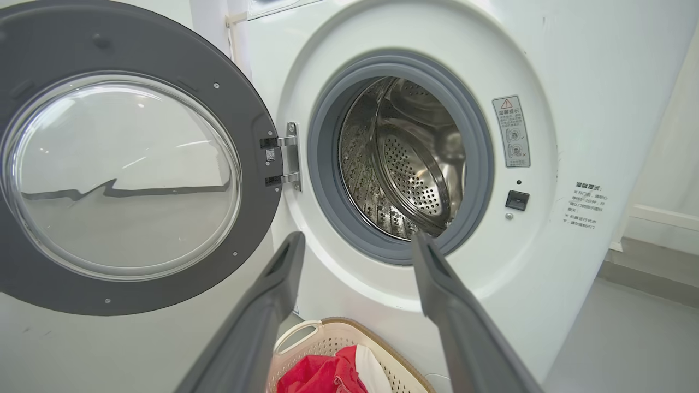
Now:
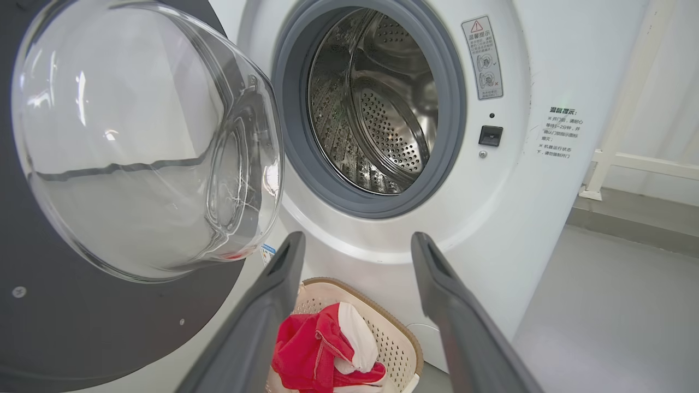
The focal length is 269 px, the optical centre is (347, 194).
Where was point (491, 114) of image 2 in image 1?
[518, 181]
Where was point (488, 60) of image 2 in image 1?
[516, 134]
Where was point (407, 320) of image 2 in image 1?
[425, 369]
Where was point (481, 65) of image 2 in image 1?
[510, 137]
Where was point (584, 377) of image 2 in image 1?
out of view
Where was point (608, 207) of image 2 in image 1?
[630, 259]
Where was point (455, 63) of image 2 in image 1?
[485, 133]
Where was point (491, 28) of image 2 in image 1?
[520, 106]
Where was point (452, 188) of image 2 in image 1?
[478, 244]
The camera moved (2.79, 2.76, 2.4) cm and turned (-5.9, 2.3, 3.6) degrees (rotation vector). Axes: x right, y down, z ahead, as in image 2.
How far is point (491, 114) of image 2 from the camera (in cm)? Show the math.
Match in image 1: (518, 181)
Lens distortion: small
With the camera's turn undone = (518, 181) rotated by (5.9, -2.3, -3.6) degrees = (503, 143)
Parallax in y = 143 - 114 = 29 px
Pixels from centre = 143 - 194 = -51 px
Depth = (focal length * move down - pixels from centre * move ahead) / parallax = (269 * 2.76 - (-51) * 2.4) / 29 = (742.44 - (-122.4)) / 29 = 864.84 / 29 = 29.8 cm
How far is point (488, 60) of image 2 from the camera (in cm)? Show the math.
Match in image 1: (516, 134)
Lens distortion: small
With the camera's turn undone = (516, 134) rotated by (5.9, -2.3, -3.6) degrees = (501, 96)
Parallax in y = 96 - 60 = 36 px
Pixels from centre = 96 - 194 = -98 px
Depth = (focal length * move down - pixels from centre * move ahead) / parallax = (269 * 2.76 - (-98) * 2.4) / 36 = (742.44 - (-235.2)) / 36 = 977.64 / 36 = 27.2 cm
